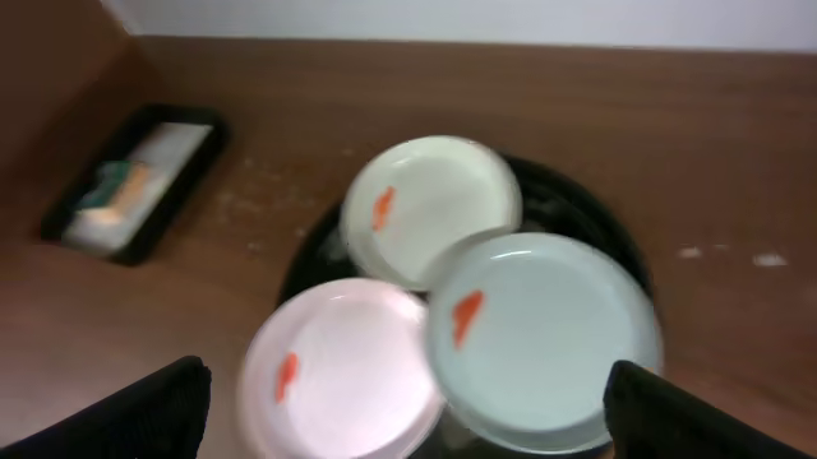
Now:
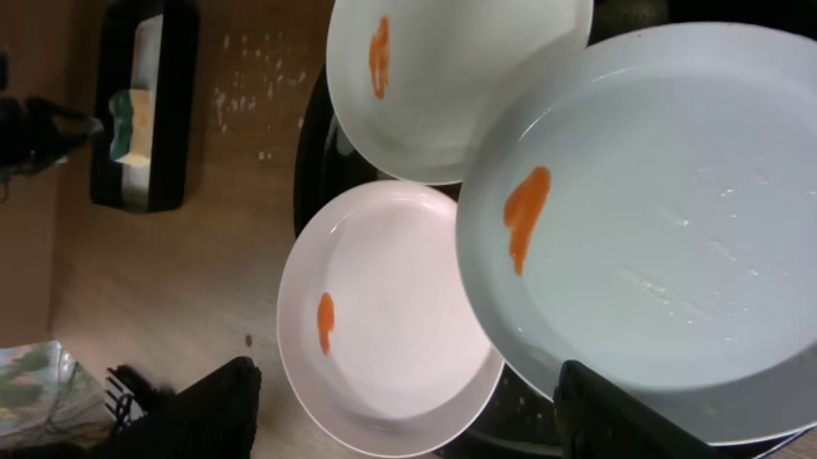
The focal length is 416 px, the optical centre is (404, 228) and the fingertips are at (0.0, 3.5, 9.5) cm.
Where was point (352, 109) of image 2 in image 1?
[356, 231]
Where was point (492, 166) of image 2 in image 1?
[449, 284]
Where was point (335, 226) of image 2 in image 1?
[318, 303]
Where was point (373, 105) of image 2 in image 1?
[370, 234]
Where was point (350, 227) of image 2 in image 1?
[330, 307]
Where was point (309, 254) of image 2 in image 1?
[288, 320]
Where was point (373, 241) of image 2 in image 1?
[345, 321]
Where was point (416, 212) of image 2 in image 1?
[385, 306]
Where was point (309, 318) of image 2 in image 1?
[269, 371]
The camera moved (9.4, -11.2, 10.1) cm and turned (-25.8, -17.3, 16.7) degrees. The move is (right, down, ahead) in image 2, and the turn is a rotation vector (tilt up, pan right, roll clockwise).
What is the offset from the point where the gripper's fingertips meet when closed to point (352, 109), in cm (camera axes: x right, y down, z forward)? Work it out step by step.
Same point in image 1: (356, 231)
Lens distortion: small
Corrected for the turn = (356, 231) rotated by (25.8, 17.3, -16.7) degrees = (458, 27)
Disparity in x = 458 - 352 = 106 px
Pixels from centre = 458 - 404 = 54 px
Depth = (focal length · move right - pixels from centre · move ahead) / disparity = (416 · 9.4 - 54 · 10.1) / 106 = (3910.4 - 545.4) / 106 = 3365 / 106 = 31.7 cm
Right of the camera = (x - centre x) · depth / focal length = (352 - 404) · 31.7 / 416 = -4.0 cm
Down from the camera = (y - centre y) · depth / focal length = (109 - 228) · 31.7 / 416 = -9.1 cm
Offset = (right, down, depth) - fingertips = (-4.0, -9.1, 31.7) - (0.0, 3.5, 9.5) = (-4.0, -12.6, 22.2) cm
Is that point where the fingertips would close? no
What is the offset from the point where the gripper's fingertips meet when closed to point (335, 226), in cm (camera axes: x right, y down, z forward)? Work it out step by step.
Same point in image 1: (318, 303)
Lens distortion: small
Corrected for the turn = (318, 303) rotated by (25.8, 17.3, -16.7) degrees = (442, 117)
Disparity in y = 117 - 226 = -109 px
Pixels from centre = 117 - 228 = -111 px
Depth = (focal length · move down - pixels from centre · move ahead) / disparity = (416 · (-11.2) - (-111) · 10.1) / (-109) = (-4659.2 - (-1121.1)) / (-109) = -3538.1 / (-109) = 32.5 cm
Right of the camera = (x - centre x) · depth / focal length = (335 - 404) · 32.5 / 416 = -5.4 cm
Down from the camera = (y - centre y) · depth / focal length = (226 - 228) · 32.5 / 416 = -0.2 cm
Offset = (right, down, depth) - fingertips = (-5.4, -0.2, 32.5) - (0.0, 3.5, 9.5) = (-5.4, -3.7, 23.0) cm
Is that point where the fingertips would close? no
